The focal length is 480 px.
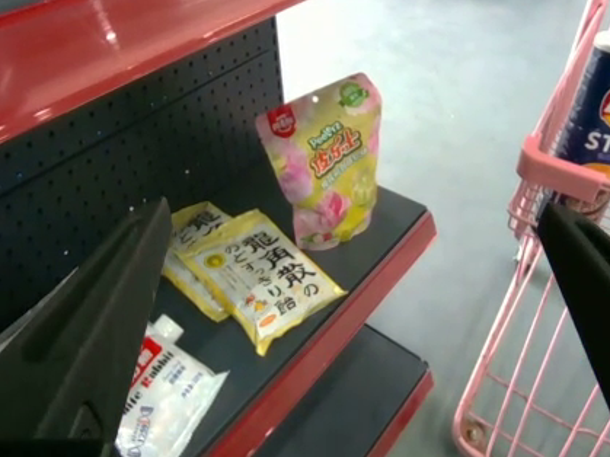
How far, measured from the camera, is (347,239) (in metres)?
0.662

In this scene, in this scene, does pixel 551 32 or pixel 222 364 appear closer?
pixel 222 364

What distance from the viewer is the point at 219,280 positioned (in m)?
0.597

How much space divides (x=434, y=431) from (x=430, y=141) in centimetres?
107.8

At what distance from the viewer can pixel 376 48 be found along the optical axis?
91.81 inches

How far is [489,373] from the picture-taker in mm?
1034

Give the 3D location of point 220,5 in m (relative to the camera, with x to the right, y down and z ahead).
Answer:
(-0.043, -0.114, 0.247)

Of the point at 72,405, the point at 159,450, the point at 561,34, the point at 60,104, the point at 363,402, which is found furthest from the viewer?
the point at 561,34

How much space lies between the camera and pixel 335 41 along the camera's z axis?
8.082 ft

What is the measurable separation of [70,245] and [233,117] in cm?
30.4

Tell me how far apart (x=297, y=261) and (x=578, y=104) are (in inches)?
14.20

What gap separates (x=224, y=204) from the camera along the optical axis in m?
0.738

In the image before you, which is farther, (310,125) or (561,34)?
(561,34)

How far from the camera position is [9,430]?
67mm

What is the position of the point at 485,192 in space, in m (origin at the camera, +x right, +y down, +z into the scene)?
(0.577, -0.113, 1.501)

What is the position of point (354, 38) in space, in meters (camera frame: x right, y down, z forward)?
(0.258, -0.979, 2.469)

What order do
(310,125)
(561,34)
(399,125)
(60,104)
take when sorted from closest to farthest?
(60,104)
(310,125)
(399,125)
(561,34)

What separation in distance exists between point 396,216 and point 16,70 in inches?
21.91

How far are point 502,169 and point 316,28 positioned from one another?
148.1cm

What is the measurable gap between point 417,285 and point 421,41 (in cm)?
159.6

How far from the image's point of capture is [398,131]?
178.6 centimetres

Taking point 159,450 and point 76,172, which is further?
point 76,172

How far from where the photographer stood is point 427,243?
69.8 cm
